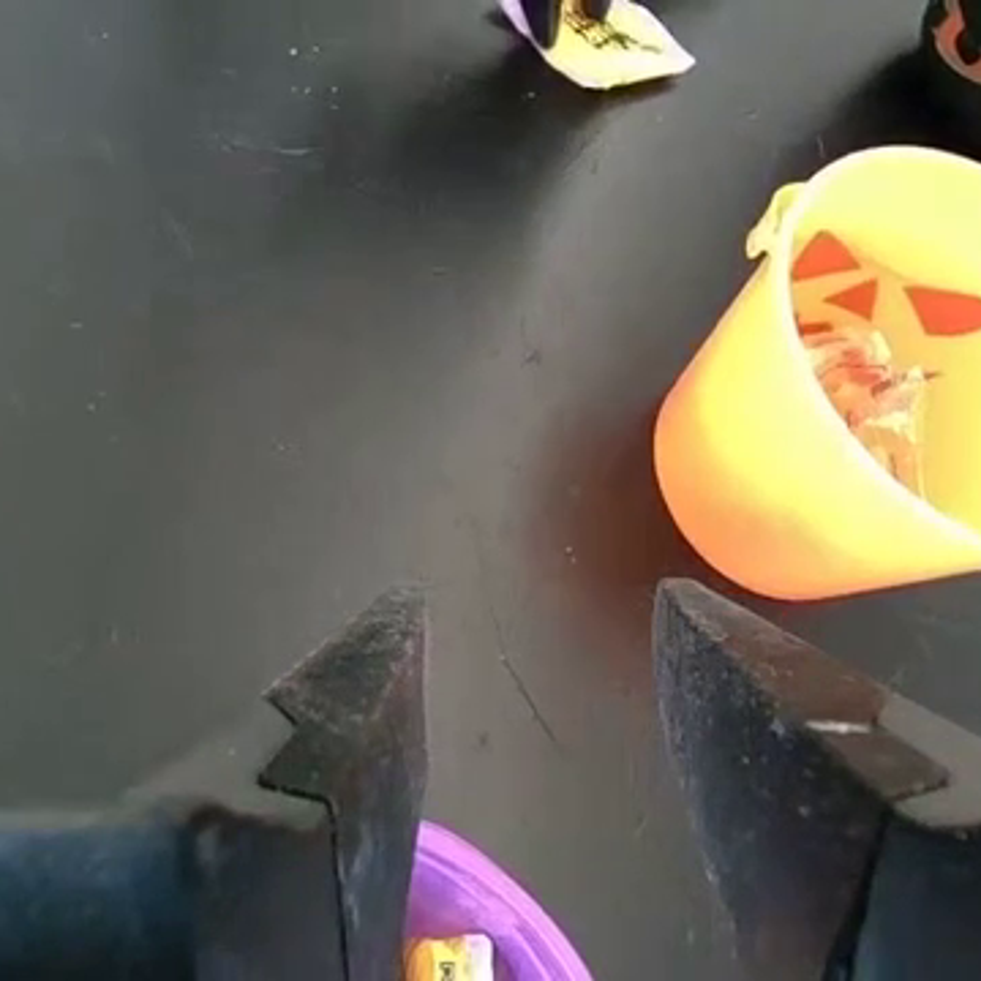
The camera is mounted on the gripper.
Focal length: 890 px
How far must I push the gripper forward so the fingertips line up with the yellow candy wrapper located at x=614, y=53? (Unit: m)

around 0.385m

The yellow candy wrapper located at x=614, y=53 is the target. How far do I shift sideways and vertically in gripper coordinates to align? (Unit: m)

0.068m to the right and 0.103m up

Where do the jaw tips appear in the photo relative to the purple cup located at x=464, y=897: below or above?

above

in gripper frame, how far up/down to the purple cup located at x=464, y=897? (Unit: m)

0.093m down

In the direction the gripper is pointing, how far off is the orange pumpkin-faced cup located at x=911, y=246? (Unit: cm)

around 23.9cm

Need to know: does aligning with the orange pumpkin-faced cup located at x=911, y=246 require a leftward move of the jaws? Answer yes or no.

no

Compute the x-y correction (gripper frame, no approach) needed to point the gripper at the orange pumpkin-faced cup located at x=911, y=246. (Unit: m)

0.157m to the right and 0.024m up

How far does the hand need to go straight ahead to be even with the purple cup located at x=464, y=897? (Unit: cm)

around 5.0cm

